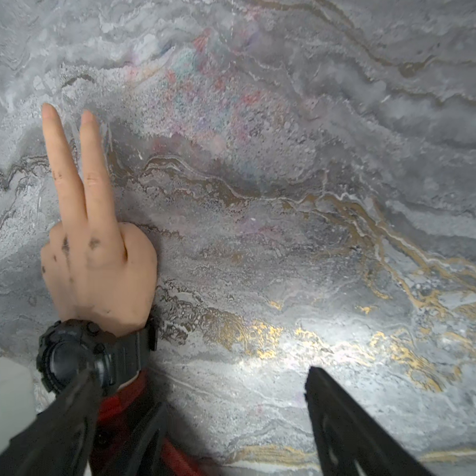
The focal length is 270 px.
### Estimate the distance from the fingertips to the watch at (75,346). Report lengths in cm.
12.1 cm away.

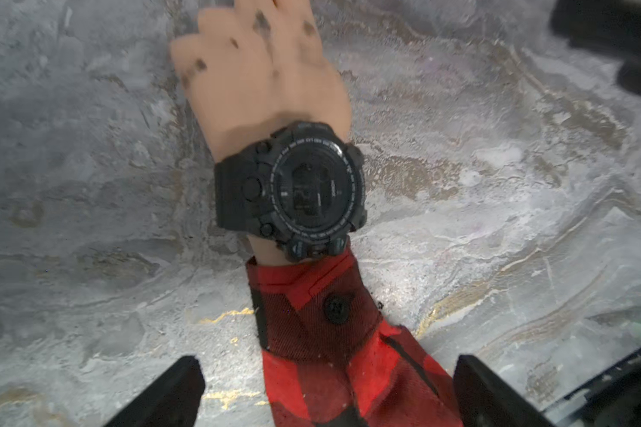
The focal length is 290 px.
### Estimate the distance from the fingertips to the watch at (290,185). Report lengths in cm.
6.7 cm away.

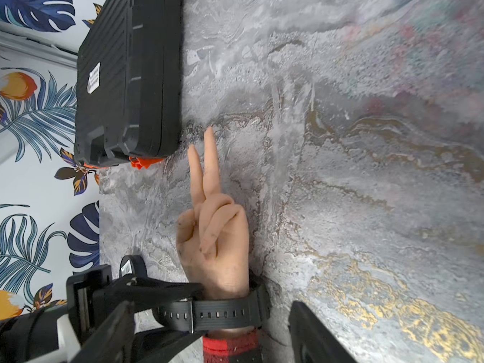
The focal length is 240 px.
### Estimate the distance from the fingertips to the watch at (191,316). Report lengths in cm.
12.9 cm away.

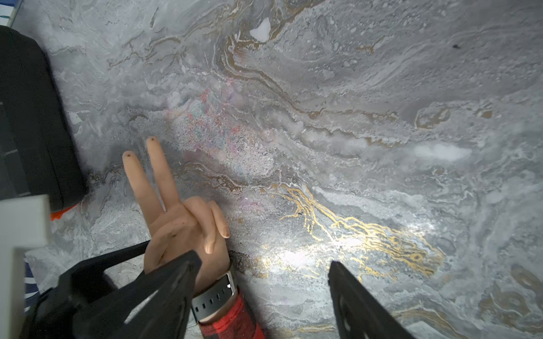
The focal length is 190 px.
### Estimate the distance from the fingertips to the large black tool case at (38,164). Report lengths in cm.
40.3 cm away.

